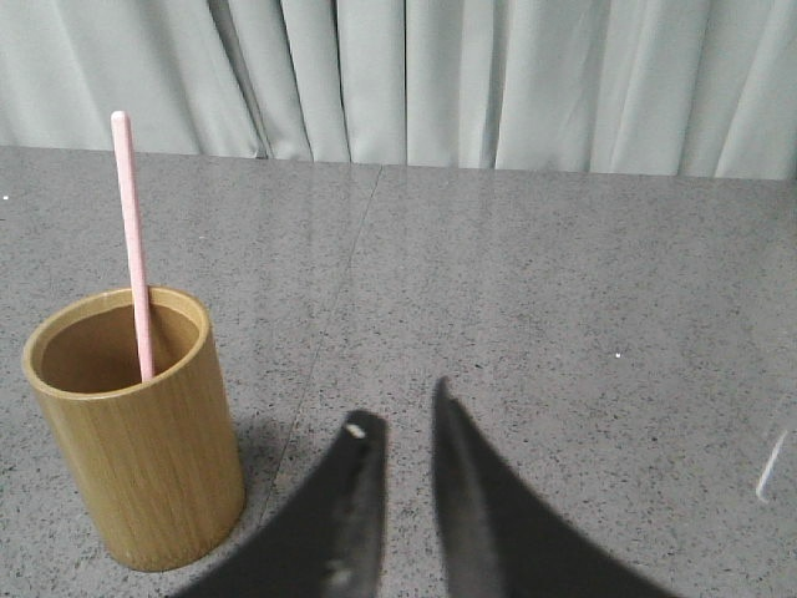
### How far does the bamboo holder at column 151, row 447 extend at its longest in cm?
approx. 14.8 cm

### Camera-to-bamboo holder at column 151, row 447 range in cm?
approx. 28.0 cm

